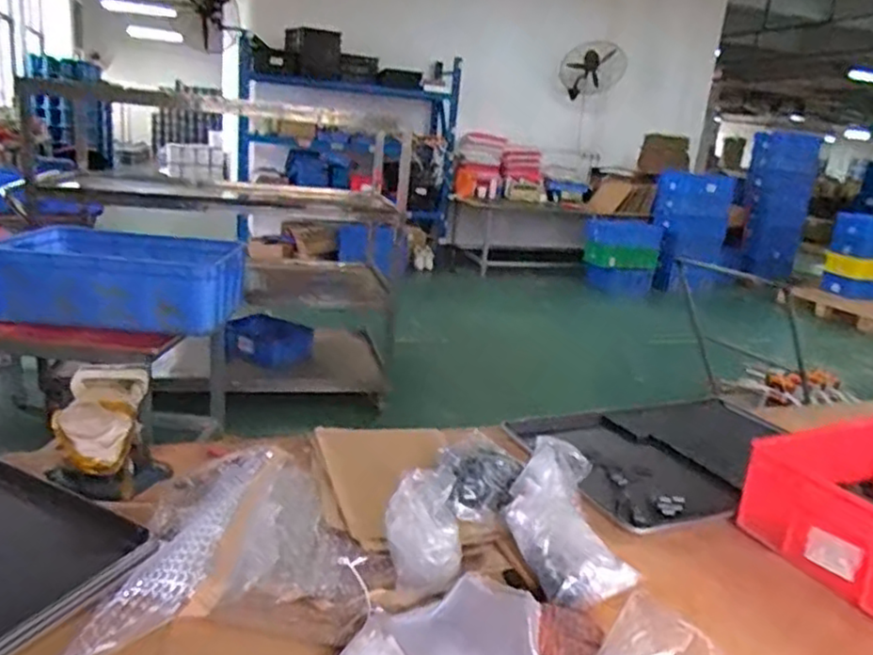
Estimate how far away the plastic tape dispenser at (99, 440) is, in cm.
100.2
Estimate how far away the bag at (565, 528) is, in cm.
93.4
